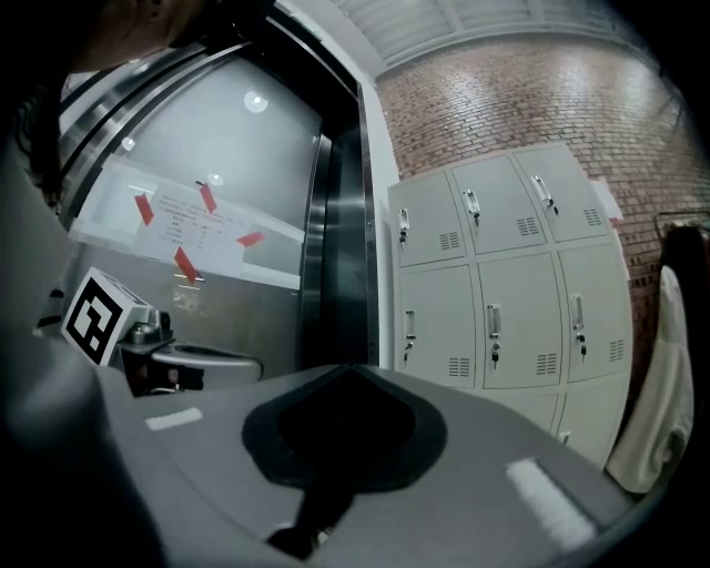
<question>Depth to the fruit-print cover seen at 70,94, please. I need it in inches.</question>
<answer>not visible</answer>
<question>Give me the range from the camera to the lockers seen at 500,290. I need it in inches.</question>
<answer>approx. 17.3in</answer>
